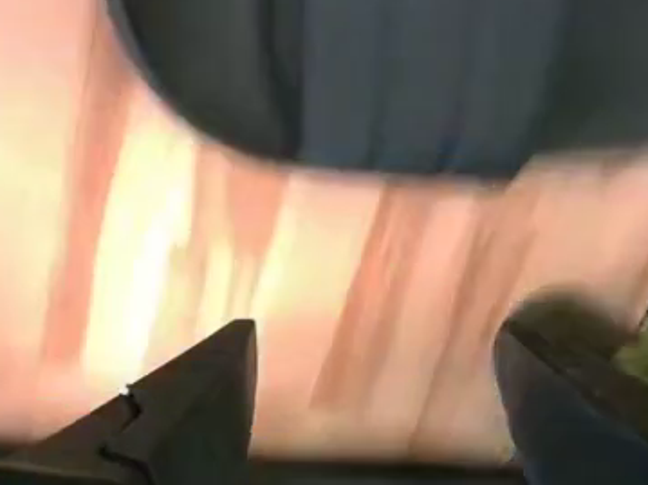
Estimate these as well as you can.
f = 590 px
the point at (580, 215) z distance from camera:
31 cm
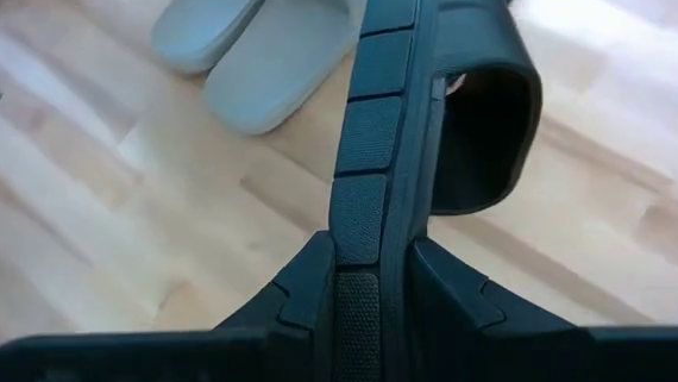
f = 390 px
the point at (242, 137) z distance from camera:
36 cm
